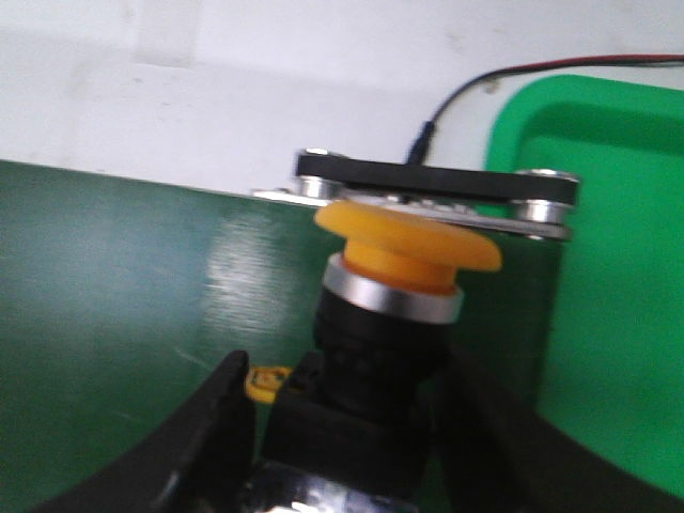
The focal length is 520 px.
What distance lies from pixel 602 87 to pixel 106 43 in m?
0.249

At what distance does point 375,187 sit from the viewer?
214 mm

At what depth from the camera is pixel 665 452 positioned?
27.8cm

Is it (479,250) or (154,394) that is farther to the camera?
(154,394)

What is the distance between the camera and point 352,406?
0.100 m

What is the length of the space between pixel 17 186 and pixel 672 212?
1.027 ft

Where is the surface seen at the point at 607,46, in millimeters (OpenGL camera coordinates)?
(145, 107, -287)

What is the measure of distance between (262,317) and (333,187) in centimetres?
5.9

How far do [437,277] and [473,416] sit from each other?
0.027 metres

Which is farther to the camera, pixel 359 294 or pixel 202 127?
pixel 202 127

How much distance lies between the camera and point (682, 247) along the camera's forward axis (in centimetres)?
28.6

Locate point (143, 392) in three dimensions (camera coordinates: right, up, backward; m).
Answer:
(-0.074, -0.057, -0.201)

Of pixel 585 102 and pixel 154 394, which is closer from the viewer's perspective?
pixel 154 394

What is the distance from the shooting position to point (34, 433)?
199 millimetres

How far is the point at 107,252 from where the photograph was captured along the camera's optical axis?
20.3 centimetres

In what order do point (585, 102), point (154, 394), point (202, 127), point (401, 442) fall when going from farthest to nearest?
point (202, 127), point (585, 102), point (154, 394), point (401, 442)

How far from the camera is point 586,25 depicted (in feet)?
0.943

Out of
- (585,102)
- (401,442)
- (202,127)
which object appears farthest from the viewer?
(202,127)

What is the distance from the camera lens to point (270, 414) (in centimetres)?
8.5

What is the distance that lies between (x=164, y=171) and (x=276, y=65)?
0.081 meters

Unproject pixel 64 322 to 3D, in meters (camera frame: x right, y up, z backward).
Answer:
(-0.104, -0.030, -0.201)

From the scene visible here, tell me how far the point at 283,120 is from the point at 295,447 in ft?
0.690

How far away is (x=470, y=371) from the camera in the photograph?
0.108 metres
